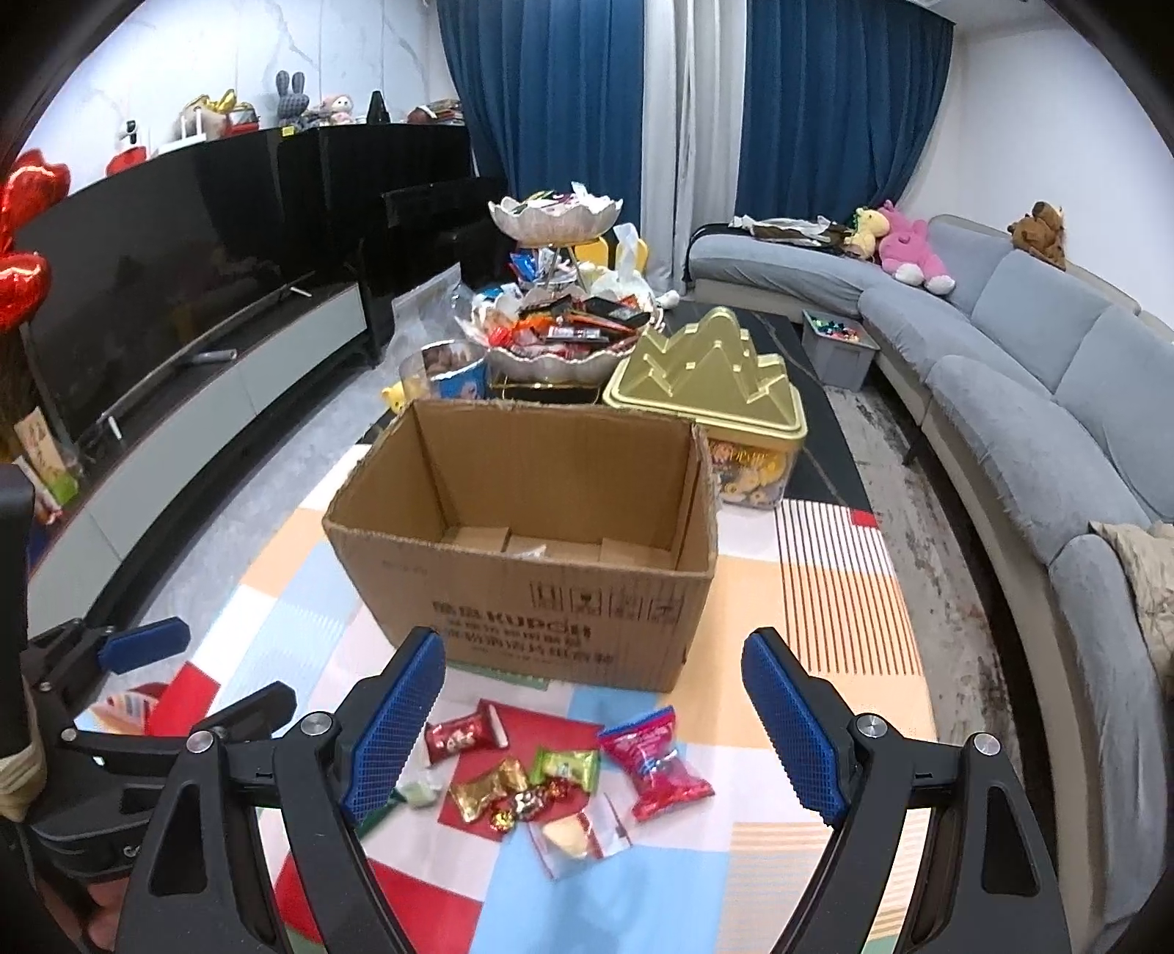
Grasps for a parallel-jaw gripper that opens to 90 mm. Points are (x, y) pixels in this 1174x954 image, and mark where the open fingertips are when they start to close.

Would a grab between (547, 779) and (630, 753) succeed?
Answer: No

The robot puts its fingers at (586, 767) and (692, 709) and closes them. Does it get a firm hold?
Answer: No

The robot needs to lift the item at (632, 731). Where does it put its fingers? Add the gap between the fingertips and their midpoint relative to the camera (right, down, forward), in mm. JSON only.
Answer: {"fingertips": [[612, 784], [692, 751]], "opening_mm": 60, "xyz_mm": [40, 178, 268]}

